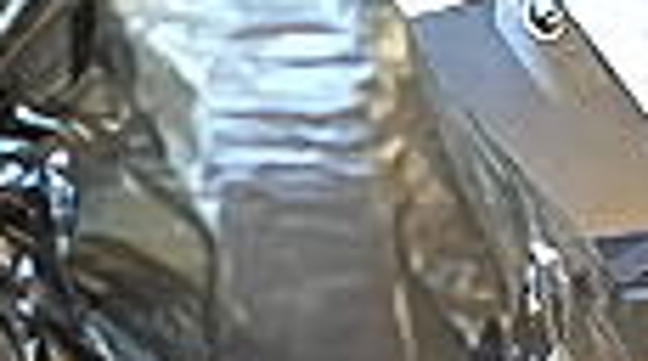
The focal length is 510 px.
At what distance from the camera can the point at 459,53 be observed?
0.574 meters

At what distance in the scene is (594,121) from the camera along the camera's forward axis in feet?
1.887

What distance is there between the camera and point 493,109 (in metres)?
0.558

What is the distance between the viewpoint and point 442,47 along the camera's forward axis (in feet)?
1.892

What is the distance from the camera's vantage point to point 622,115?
1.916 ft

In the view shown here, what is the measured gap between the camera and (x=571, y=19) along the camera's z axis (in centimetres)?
60.5

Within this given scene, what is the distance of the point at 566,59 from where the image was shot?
1.929 ft

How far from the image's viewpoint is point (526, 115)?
56.0 cm

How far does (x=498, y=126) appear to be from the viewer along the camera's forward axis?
0.554m
